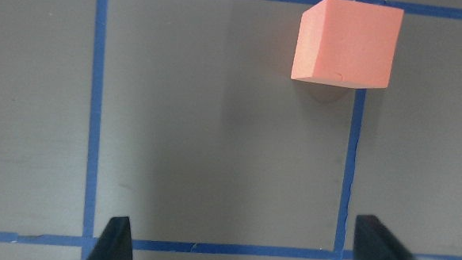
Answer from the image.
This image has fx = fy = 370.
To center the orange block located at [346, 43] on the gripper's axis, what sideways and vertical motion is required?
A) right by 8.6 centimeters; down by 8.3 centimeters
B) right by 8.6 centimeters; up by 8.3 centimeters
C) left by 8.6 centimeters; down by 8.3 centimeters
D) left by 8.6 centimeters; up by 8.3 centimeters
B
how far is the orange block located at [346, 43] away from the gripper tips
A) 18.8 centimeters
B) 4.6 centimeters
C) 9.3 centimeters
A
